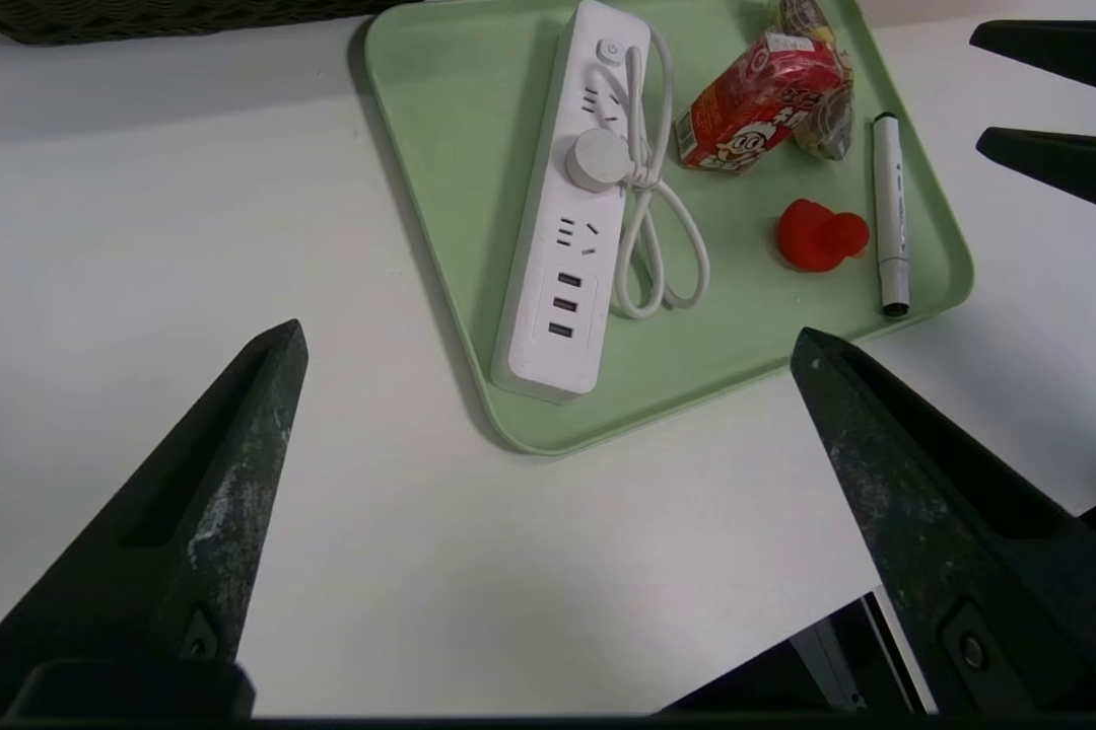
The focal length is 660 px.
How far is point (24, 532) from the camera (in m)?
0.274
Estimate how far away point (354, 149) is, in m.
0.355
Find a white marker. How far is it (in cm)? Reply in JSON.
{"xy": [889, 178], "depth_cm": 44.9}
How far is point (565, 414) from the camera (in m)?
0.353
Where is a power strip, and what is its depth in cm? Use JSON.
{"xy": [568, 239], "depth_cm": 34.1}
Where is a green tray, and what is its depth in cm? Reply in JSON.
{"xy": [461, 54], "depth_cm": 38.4}
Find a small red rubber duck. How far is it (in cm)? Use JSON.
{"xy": [821, 236], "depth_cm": 40.2}
